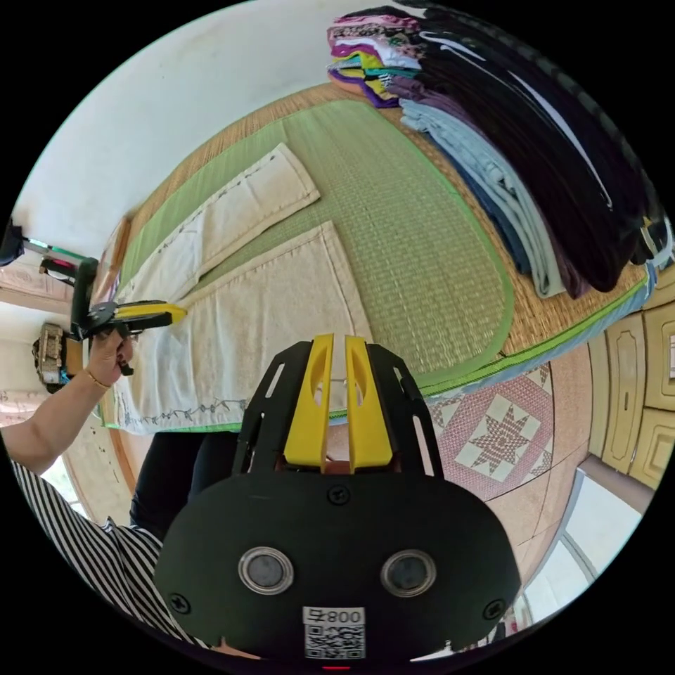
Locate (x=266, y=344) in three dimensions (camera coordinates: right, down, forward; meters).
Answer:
(-0.091, 0.002, 0.227)

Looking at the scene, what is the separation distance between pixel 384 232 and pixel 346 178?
0.121 metres

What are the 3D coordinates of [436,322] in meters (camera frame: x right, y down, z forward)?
(0.097, -0.021, 0.187)

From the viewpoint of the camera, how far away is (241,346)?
0.236 m

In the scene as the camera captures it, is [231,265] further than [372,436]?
Yes

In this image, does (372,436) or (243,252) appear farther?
(243,252)

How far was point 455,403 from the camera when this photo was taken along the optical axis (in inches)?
24.75

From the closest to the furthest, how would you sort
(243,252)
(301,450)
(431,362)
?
(301,450), (431,362), (243,252)

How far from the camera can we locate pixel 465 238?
185 mm

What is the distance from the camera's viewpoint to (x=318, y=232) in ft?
0.751

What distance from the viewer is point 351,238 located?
21.9 cm

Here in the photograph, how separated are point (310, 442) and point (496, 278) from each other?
0.782ft

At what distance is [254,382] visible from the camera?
0.224 m

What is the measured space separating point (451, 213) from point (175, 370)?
1.590ft

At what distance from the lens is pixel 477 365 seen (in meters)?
0.170

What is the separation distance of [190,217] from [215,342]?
34.2 centimetres

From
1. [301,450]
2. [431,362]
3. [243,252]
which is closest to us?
[301,450]

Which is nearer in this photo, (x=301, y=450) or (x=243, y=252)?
(x=301, y=450)

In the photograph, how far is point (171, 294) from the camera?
29.8 centimetres

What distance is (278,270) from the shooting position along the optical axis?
237 mm

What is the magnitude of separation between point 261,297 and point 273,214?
13.6 cm

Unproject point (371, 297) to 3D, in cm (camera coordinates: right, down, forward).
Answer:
(3.2, -4.9, 20.6)

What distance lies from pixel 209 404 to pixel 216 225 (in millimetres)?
315
